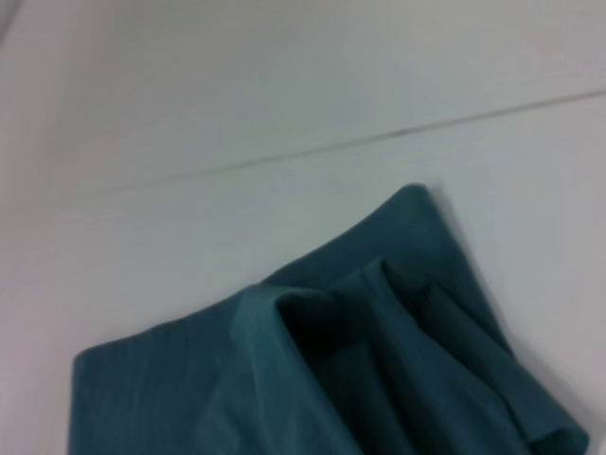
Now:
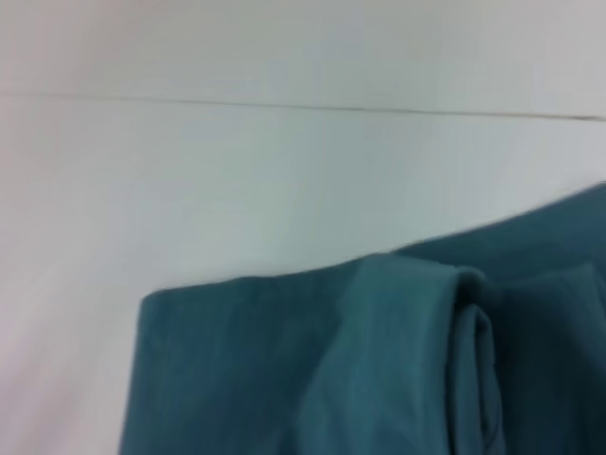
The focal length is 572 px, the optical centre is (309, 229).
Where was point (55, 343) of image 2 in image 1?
[32, 423]
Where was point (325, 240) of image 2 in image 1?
[223, 282]
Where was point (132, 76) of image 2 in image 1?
[67, 180]
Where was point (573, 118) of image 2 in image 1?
[390, 136]
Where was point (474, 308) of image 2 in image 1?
[308, 311]
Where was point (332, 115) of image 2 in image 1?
[220, 176]
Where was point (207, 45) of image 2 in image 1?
[122, 140]
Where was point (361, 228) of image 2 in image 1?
[249, 266]
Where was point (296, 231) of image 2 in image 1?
[202, 281]
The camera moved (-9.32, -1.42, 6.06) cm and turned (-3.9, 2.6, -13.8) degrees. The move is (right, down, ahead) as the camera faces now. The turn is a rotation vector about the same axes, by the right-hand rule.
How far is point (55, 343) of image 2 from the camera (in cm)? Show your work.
In image 1: (32, 423)
Lens distortion: small
With the camera's turn undone = (32, 423) rotated by (3.9, -2.6, 13.8) degrees = (-30, 310)
Disparity in x = -30 - 55 = -85 px
Pixels from centre = -30 - 309 = -339 px
Depth = (focal length * move right - pixels from centre * move ahead) / disparity = (572 * (-9.32) - (-339) * 6.06) / (-85) = (-5331.04 - (-2054.34)) / (-85) = -3276.7 / (-85) = 38.5 cm
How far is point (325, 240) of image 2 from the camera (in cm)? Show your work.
In image 1: (223, 282)
Lens distortion: small
With the camera's turn undone = (223, 282) rotated by (3.9, -2.6, 13.8) degrees = (191, 218)
Disparity in x = 191 - 325 = -134 px
Pixels from centre = 191 - 309 = -118 px
Depth = (focal length * move right - pixels from centre * move ahead) / disparity = (572 * (-9.32) - (-118) * 6.06) / (-134) = (-5331.04 - (-715.08)) / (-134) = -4615.96 / (-134) = 34.4 cm
